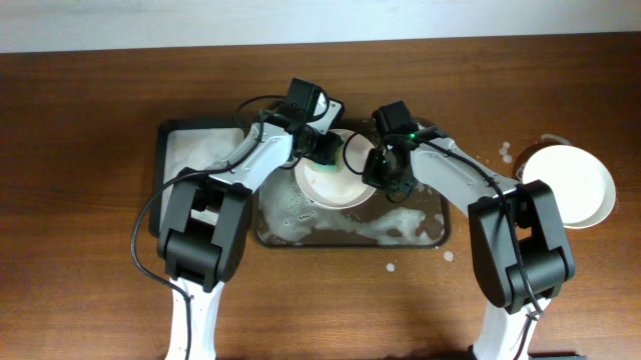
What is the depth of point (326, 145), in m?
0.881
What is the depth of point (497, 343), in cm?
61.3
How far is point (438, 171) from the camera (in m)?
0.619
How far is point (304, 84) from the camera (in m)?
0.773
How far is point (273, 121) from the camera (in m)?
0.711
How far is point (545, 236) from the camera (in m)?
0.501
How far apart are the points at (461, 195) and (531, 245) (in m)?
0.099
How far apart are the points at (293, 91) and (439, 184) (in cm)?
29.9
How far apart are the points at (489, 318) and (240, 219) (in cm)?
35.5
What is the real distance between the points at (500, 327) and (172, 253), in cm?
42.3
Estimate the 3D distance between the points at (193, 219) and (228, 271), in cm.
8.0
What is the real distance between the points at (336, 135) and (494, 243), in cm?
44.0
